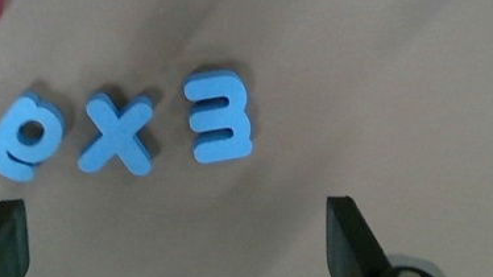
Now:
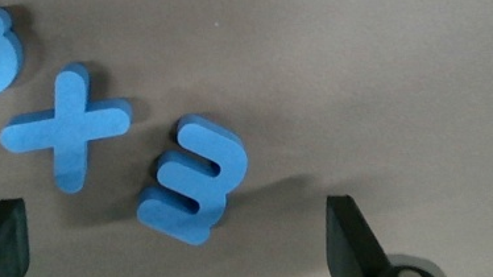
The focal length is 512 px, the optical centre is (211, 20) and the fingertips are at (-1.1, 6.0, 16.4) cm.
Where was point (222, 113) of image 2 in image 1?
[206, 62]
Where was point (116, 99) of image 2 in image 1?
[134, 98]
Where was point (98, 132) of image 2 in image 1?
[135, 126]
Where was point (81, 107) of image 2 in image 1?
[114, 118]
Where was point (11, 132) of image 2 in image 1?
[84, 160]
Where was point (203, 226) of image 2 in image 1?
[244, 140]
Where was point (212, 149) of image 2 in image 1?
[214, 89]
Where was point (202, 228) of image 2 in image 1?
[244, 142]
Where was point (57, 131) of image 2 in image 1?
[110, 141]
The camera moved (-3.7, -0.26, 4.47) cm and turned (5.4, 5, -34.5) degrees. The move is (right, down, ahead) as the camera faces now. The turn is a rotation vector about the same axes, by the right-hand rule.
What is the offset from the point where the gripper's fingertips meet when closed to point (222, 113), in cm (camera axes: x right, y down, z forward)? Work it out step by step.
In image 1: (206, 62)
Lens distortion: small
With the camera's turn undone = (206, 62) rotated by (-5.4, -5, 34.5) degrees = (126, 85)
Parallax in x = 126 − 222 = -96 px
Pixels from centre = 126 − 211 = -85 px
Depth = (focal length × move right − pixels from centre × move ahead) / parallax = (512 × (-3.7) − (-85) × 4.47) / (-96) = (-1894.4 − (-379.95)) / (-96) = -1514.45 / (-96) = 15.8 cm
Right of the camera = (x − centre x) × depth / focal length = (222 − 211) × 15.8 / 512 = 0.3 cm
Down from the camera = (y − centre y) × depth / focal length = (113 − 20) × 15.8 / 512 = 2.9 cm
From the fingertips = (right, down, depth) − fingertips = (0.3, 2.9, 15.8) − (-1.1, 6.0, 16.4) = (1.4, -3.1, -0.6) cm
Between the fingers? no
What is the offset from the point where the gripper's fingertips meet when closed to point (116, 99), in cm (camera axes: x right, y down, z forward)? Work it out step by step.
In image 1: (134, 98)
Lens distortion: small
With the camera's turn undone = (134, 98) rotated by (-5.4, -5, 34.5) degrees = (42, 74)
Parallax in x = 42 − 116 = -74 px
Pixels from centre = 42 − 211 = -169 px
Depth = (focal length × move right − pixels from centre × move ahead) / parallax = (512 × (-3.7) − (-169) × 4.47) / (-74) = (-1894.4 − (-755.43)) / (-74) = -1138.97 / (-74) = 15.4 cm
Right of the camera = (x − centre x) × depth / focal length = (116 − 211) × 15.4 / 512 = -2.9 cm
Down from the camera = (y − centre y) × depth / focal length = (99 − 20) × 15.4 / 512 = 2.4 cm
From the fingertips = (right, down, depth) − fingertips = (-2.9, 2.4, 15.4) − (-1.1, 6.0, 16.4) = (-1.8, -3.6, -1.0) cm
Between the fingers? no
